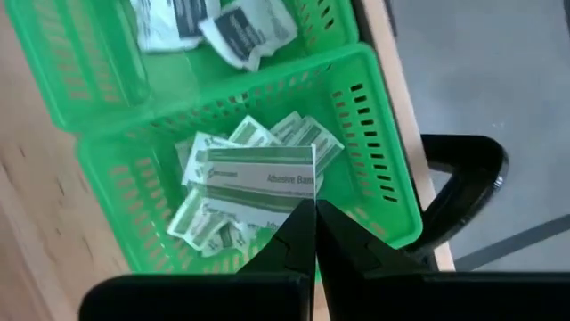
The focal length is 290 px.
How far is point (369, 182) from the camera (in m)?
0.19
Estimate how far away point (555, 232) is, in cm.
124.4
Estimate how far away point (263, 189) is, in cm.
13.1
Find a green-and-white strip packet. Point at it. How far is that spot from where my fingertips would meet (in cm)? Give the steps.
Where the fingertips would meet: at (316, 210), depth ≈ 10.9 cm
Green-and-white strip packet: at (312, 134), depth ≈ 20.0 cm
Forward = object depth - fingertip depth = 20.0 - 10.9 = 9.1 cm
Right of the fingertips ≈ 0.6 cm
Down from the fingertips ≈ -3.7 cm
Straight-line distance = √(forward² + right² + down²) = √(9.1² + 0.6² + (-3.7)²) = 9.8 cm
